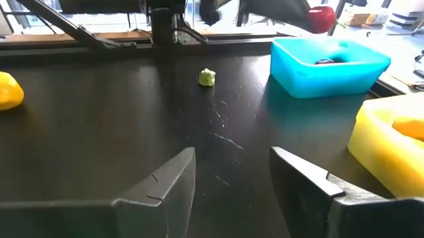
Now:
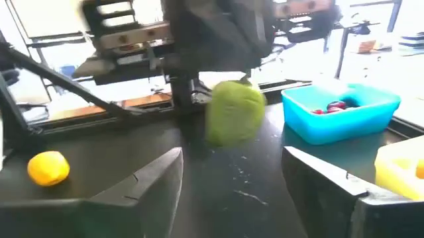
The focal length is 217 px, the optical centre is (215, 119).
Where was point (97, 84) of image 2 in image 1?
[65, 12]
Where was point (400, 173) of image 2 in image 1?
[380, 126]
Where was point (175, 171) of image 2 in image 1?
on the gripper
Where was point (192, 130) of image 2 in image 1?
[171, 71]
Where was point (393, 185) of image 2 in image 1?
[370, 138]
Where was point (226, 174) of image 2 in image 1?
[203, 117]
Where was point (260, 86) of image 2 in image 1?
[249, 36]
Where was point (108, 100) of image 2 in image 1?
[78, 25]
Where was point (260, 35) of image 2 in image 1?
out of view
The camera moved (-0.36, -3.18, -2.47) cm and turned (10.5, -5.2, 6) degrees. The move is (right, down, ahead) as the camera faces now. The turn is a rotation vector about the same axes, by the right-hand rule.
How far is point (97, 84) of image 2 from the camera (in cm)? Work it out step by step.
Same point in image 1: (65, 12)
Lens distortion: small
With the camera's turn undone = (65, 12) rotated by (-10.5, 5.2, -6) degrees = (93, 75)
Shift in y = 75 − 84 = -9 px, too small to triangulate
Depth ≈ 78.4 cm
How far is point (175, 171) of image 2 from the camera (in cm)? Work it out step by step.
Same point in image 1: it moves with the camera, so can't triangulate
Depth ≈ 8.9 cm
